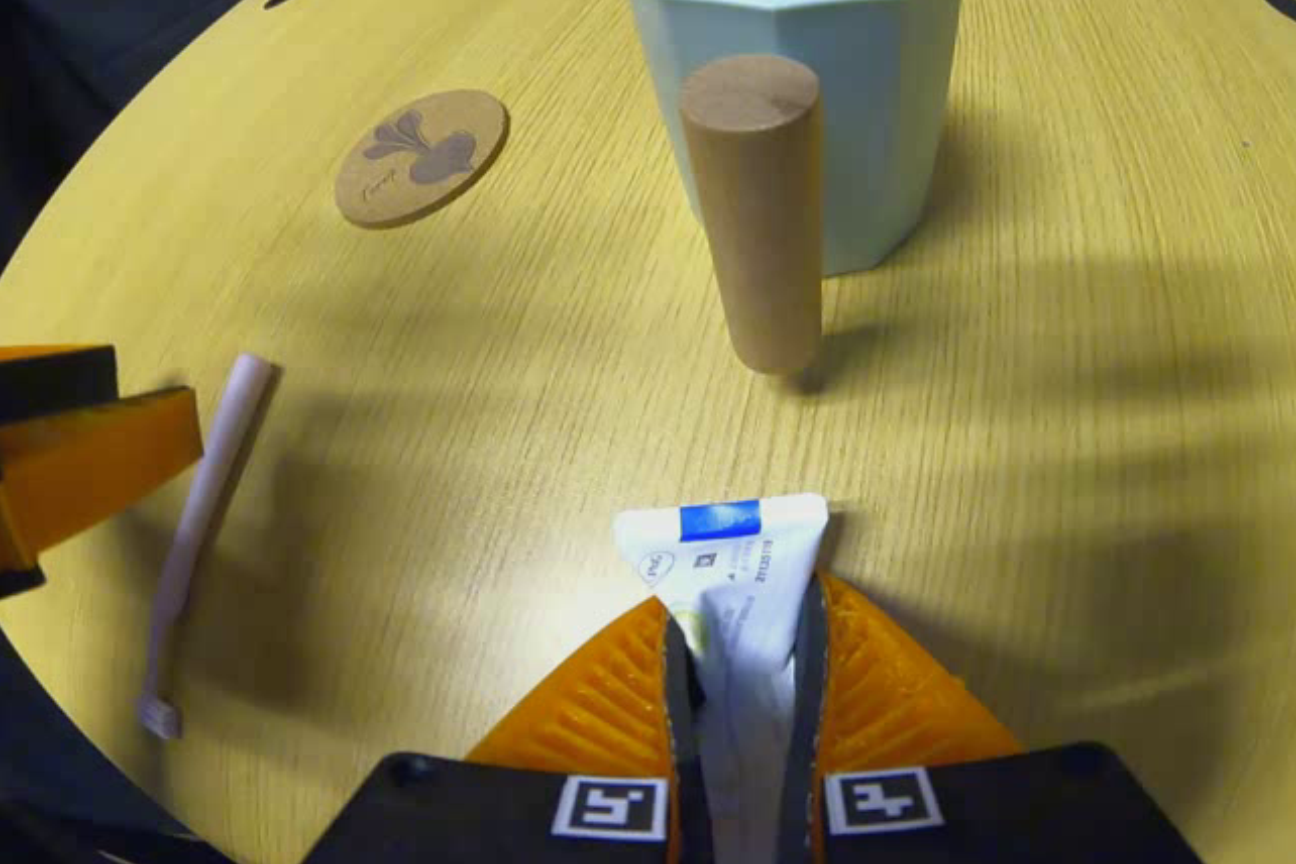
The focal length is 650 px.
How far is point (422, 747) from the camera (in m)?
0.131
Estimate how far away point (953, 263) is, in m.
0.191
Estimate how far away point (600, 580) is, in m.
0.155
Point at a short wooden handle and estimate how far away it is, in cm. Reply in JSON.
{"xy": [751, 93], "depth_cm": 9.3}
